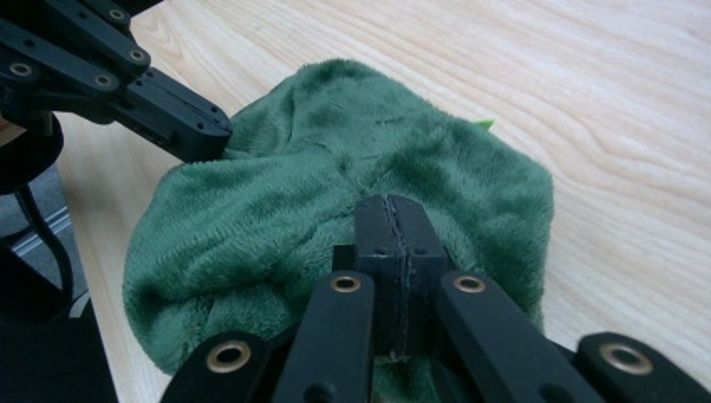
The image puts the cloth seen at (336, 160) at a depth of 13 centimeters.
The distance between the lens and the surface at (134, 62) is 14 centimeters.
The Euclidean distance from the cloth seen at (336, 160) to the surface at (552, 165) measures 12 centimeters.
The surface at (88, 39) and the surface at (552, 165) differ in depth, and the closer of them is the surface at (88, 39).
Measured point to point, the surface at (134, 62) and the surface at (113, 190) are 14 centimeters apart.
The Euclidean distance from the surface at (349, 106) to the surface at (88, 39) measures 11 centimeters.
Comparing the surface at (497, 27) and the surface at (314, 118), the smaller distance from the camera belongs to the surface at (314, 118).
